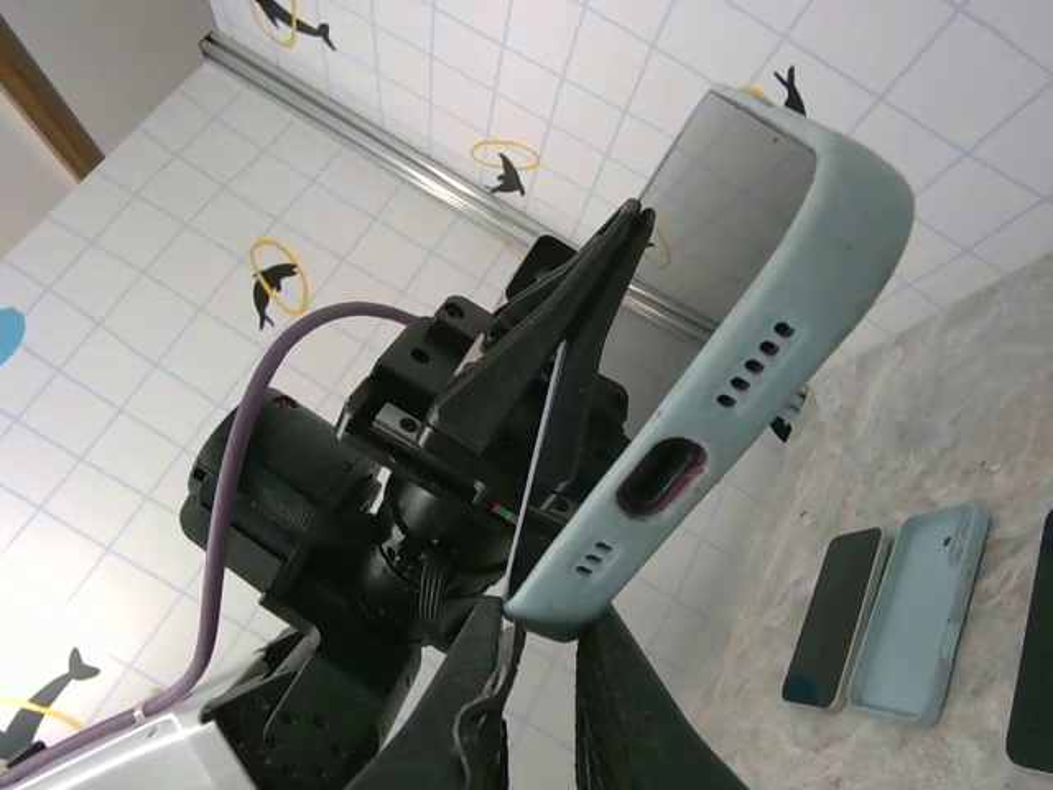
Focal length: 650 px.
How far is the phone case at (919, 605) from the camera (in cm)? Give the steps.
True size ≈ 14.7 cm
Endpoints: (890, 716), (945, 509)
Apparent size = √((945 - 890)² + (716 - 509)²) = 214 px
Depth = focal length × true size / apparent size = 650 × 14.7 / 214 = 44.6 cm
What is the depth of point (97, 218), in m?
0.80
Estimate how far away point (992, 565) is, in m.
0.39
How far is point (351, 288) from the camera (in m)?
0.84
